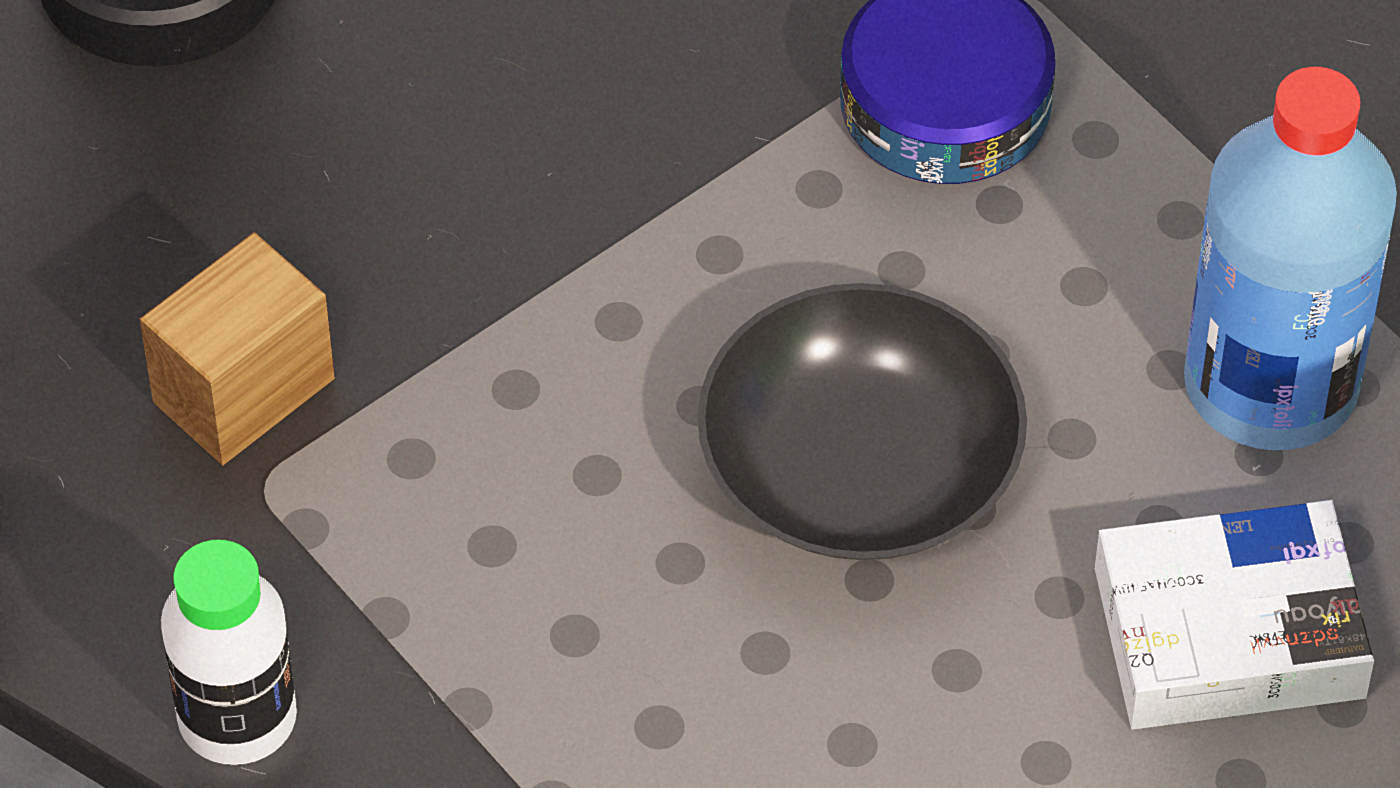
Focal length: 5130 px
Along the viewing direction, how far away is the can near (947, 86)? Answer: around 2.02 m
distance camera the box near (1233, 614) Answer: around 1.90 m
Please report the distance between the lens and the bowl near (862, 421). Answer: around 1.97 m
Determine whether the spot at (223, 559) is positioned at a distance of less than 3 m from the camera. Answer: yes
What's the distance between the bottle near (1290, 269) and the can near (947, 86)? Answer: around 0.21 m
Say the depth of the spot at (1153, 9). Answer: around 2.09 m
Depth reading at the spot at (226, 712)? Answer: around 1.87 m
What's the 3D distance the box near (1233, 614) to the bowl near (862, 421)? Answer: around 0.17 m
